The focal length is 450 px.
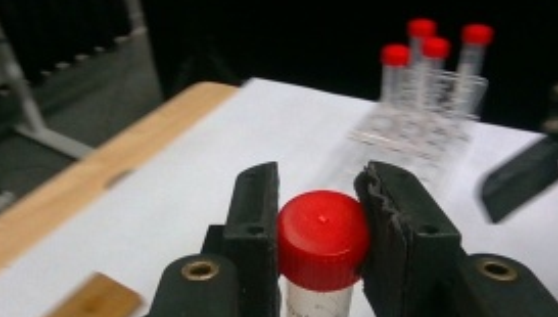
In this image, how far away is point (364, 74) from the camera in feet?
3.966

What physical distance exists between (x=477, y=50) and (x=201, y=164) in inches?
11.59

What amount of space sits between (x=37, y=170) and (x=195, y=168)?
133.1 cm

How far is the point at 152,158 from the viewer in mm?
495

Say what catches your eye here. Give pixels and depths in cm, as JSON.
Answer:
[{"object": "cap", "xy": [321, 238], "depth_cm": 8.2}]

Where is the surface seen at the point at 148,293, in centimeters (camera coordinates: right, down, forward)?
(-10.2, 10.5, 33.9)

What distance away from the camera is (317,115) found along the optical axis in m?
0.551

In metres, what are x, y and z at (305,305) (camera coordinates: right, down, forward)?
(0.005, 0.030, 0.090)

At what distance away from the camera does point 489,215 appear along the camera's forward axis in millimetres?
204

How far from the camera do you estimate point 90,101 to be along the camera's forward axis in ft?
6.595

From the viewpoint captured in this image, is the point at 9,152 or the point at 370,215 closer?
the point at 370,215

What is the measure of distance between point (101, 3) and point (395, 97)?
2.380m

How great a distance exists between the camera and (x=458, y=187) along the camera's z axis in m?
0.425

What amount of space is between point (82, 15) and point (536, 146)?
2508mm

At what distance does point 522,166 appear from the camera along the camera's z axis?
19.4 cm

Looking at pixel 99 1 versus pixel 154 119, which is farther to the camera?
pixel 99 1

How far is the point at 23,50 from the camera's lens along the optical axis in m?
2.095

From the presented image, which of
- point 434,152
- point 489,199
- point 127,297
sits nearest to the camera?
point 489,199
